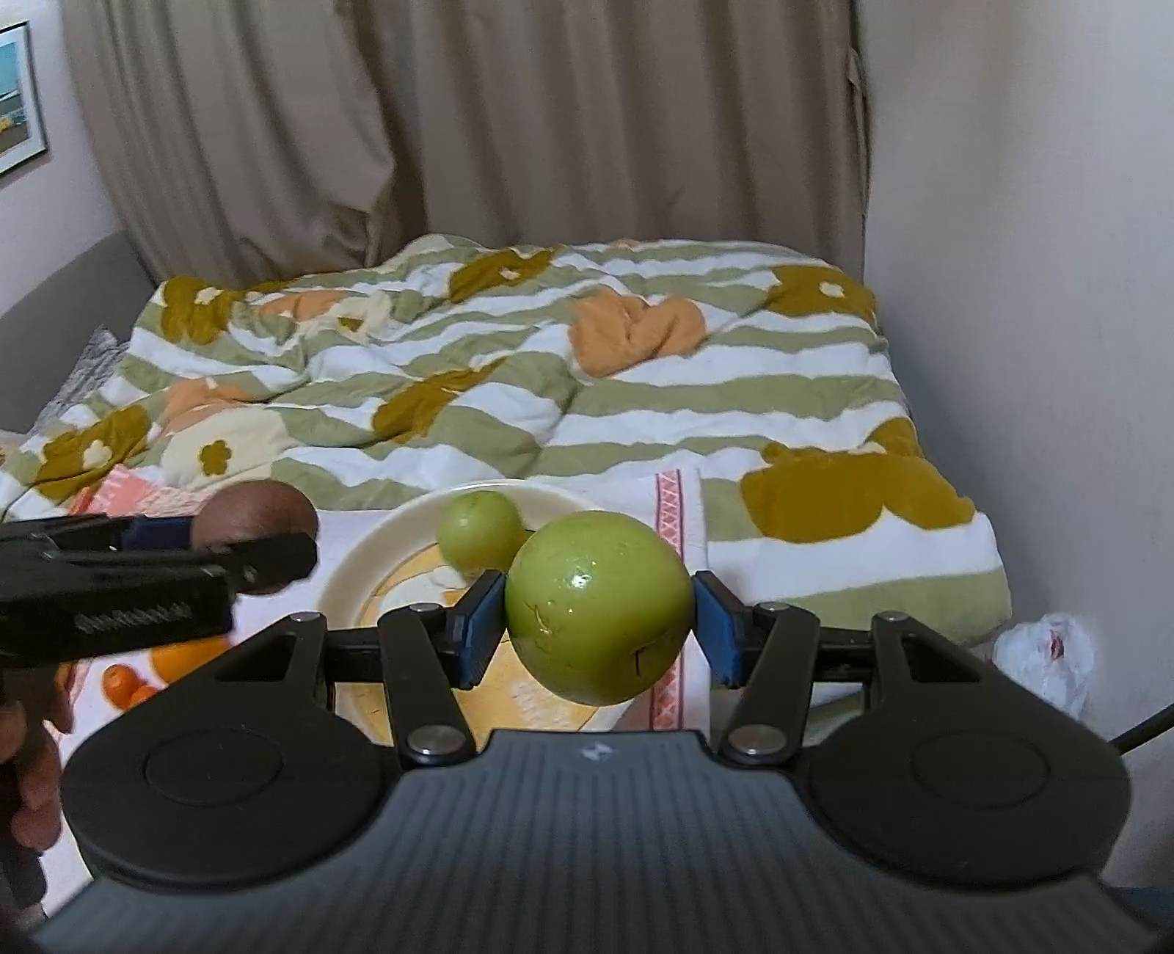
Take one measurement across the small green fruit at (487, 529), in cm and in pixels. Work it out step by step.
Actual size ≈ 5.4 cm
Endpoints: (441, 556), (520, 511)
Size in pixels = √((520 − 441)² + (556 − 511)²) = 91 px
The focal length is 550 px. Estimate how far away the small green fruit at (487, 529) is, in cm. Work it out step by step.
Distance = focal length × actual size ÷ size in pixels = 550 × 5.4 ÷ 91 = 32.6 cm
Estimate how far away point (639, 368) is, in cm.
82.0
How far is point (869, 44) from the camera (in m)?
0.786
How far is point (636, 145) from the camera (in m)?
1.152
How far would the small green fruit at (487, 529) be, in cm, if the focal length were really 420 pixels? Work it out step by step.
Distance = focal length × actual size ÷ size in pixels = 420 × 5.4 ÷ 91 = 24.9 cm
